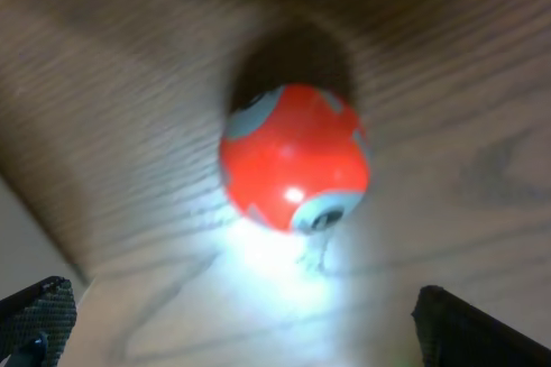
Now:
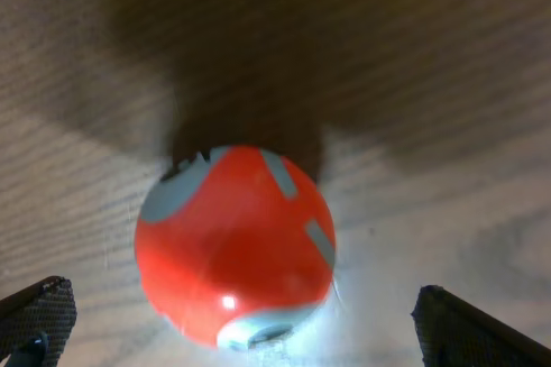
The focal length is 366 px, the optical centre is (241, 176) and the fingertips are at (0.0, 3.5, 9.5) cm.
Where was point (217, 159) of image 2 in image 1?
[280, 93]
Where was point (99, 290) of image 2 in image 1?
[167, 222]
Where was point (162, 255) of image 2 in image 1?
[245, 162]
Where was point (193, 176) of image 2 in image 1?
[266, 104]
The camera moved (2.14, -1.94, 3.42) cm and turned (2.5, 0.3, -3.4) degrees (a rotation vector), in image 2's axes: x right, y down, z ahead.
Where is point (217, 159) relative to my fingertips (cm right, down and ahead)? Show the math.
Same point in image 1: (280, 93)
Lens distortion: small
With the camera's turn undone = (280, 93) rotated by (-2.5, -0.3, 3.4) degrees = (282, 112)
Shift in x = 282 − 217 = 65 px
Pixels from centre = 282 − 241 = 41 px
Depth = (focal length × move right − pixels from centre × move ahead) / shift = (366 × 2.14 − 41 × 3.42) / 65 = (783.24 − 140.22) / 65 = 643.02 / 65 = 9.9 cm
Right of the camera = (x − centre x) × depth / focal length = (217 − 241) × 9.9 / 366 = -0.6 cm
Down from the camera = (y − centre y) × depth / focal length = (159 − 176) × 9.9 / 366 = -0.5 cm
From the fingertips = (right, down, depth) − fingertips = (-0.6, -0.5, 9.9) − (0.0, 3.5, 9.5) = (-0.6, -4.0, 0.4) cm
If I closed now, would that point be between the fingertips? no
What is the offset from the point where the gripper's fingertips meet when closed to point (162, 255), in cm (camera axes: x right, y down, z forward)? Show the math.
Same point in image 1: (245, 162)
Lens distortion: small
With the camera's turn undone = (245, 162) rotated by (-2.5, -0.3, 3.4) degrees = (243, 178)
Shift in x = 243 − 162 = 81 px
Pixels from centre = 243 − 241 = 2 px
Depth = (focal length × move right − pixels from centre × move ahead) / shift = (366 × 2.14 − 2 × 3.42) / 81 = (783.24 − 6.84) / 81 = 776.4 / 81 = 9.6 cm
Right of the camera = (x − centre x) × depth / focal length = (162 − 241) × 9.6 / 366 = -2.1 cm
Down from the camera = (y − centre y) × depth / focal length = (255 − 176) × 9.6 / 366 = 2.1 cm
From the fingertips = (right, down, depth) − fingertips = (-2.1, 2.1, 9.6) − (0.0, 3.5, 9.5) = (-2.1, -1.4, 0.1) cm
If I closed now, would that point be between the fingertips? maybe
